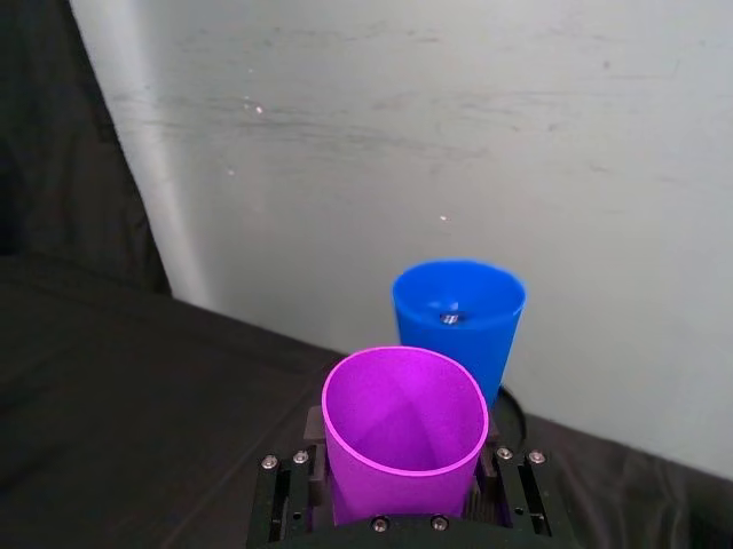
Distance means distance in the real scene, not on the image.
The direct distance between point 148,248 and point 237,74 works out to 375 millimetres.
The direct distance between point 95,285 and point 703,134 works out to 739 millimetres.
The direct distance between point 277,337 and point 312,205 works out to 332 millimetres.
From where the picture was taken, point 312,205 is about 757 millimetres away.
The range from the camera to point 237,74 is 714 millimetres.
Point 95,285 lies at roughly 595 millimetres from the camera.
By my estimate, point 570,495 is 308 millimetres from the camera.
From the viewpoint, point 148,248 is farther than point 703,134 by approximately 401 millimetres.
